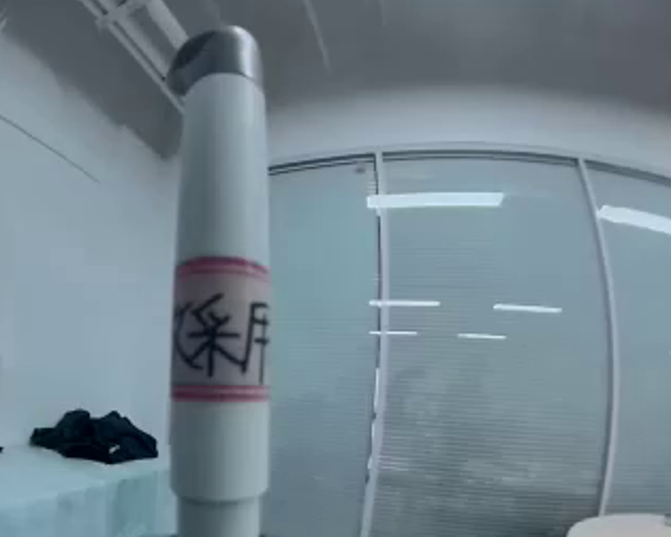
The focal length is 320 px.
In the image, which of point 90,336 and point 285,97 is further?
point 285,97

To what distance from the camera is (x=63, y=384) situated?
3.279 feet

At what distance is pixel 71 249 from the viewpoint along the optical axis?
1.189 meters

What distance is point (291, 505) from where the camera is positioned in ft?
3.971

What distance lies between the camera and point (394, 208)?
172.3cm

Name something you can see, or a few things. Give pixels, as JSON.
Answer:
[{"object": "broom handle", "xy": [223, 354]}]

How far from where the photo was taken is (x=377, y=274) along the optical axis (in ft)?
5.260

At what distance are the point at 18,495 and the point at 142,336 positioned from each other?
1258 mm

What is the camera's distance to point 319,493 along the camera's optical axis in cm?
123.0

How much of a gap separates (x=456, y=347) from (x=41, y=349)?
1795mm

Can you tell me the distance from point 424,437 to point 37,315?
1740 millimetres

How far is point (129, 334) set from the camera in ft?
4.861

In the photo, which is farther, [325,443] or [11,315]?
[325,443]

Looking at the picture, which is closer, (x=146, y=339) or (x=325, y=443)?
(x=325, y=443)

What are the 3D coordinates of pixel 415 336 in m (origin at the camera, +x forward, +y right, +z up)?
(1.469, 0.362, -0.288)

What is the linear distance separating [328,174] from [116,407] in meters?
1.708

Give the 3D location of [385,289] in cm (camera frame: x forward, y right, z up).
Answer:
(156.6, 23.2, -9.4)

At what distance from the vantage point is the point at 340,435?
1.330m
